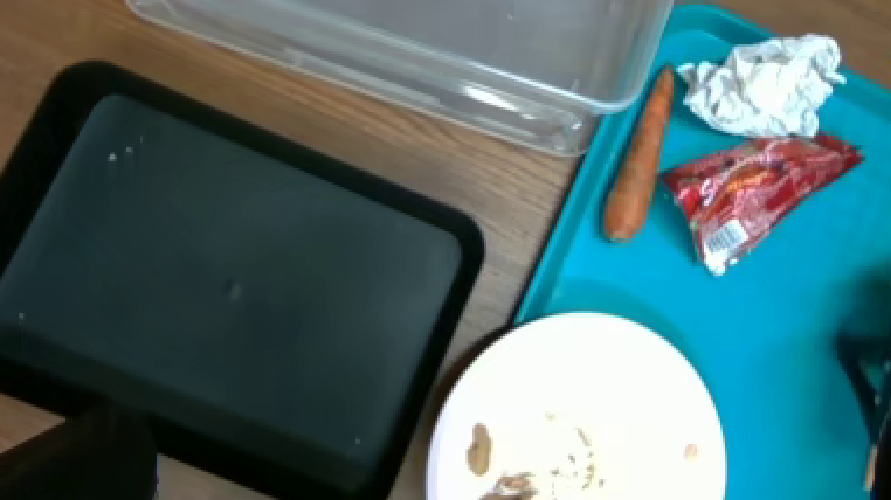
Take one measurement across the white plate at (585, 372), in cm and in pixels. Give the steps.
Physical size ≈ 18.6 cm
Edges: (431, 453), (723, 453)
Size in the image = 723 − 431 = 292 px
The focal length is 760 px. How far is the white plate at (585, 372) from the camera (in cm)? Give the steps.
Depth = focal length × physical size ÷ size in the image = 760 × 18.6 ÷ 292 = 48.4 cm
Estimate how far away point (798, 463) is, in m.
0.496
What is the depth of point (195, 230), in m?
0.464
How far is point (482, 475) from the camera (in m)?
0.451
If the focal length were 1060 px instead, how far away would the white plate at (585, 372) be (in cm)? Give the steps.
Depth = focal length × physical size ÷ size in the image = 1060 × 18.6 ÷ 292 = 67.5 cm
